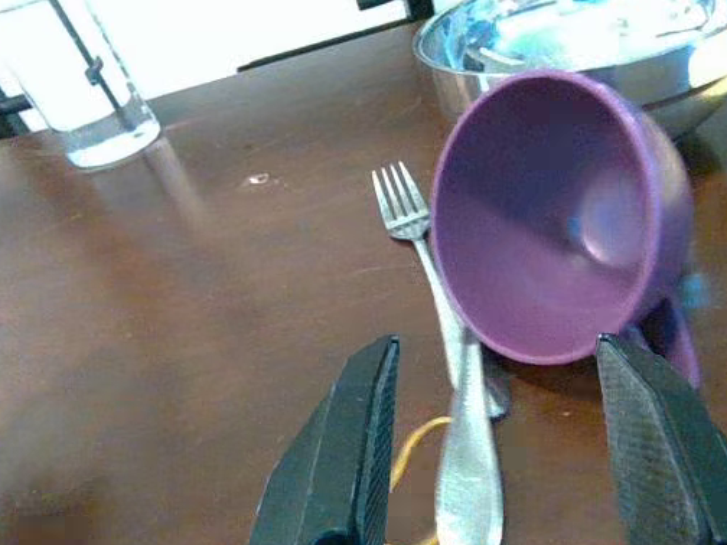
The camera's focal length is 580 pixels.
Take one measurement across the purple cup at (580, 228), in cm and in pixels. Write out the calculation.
Real span ≈ 8.1 cm
Opposite edges: (433, 235), (691, 224)
Apparent span = √((691 - 433)² + (235 - 224)²) = 258 px
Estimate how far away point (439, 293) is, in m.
0.244
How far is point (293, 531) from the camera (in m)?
0.067
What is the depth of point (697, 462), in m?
0.074
